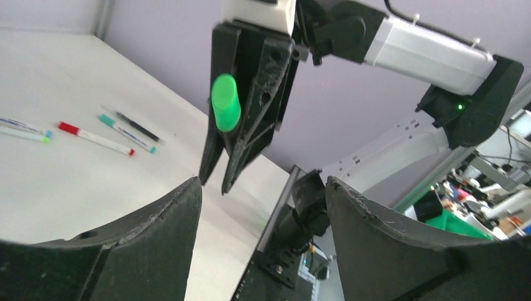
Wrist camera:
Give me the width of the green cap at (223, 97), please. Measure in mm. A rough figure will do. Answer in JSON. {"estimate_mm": 17}
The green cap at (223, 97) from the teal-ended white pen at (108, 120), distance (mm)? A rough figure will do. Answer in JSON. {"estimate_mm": 447}
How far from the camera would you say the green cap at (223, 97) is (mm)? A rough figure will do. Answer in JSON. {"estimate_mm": 169}
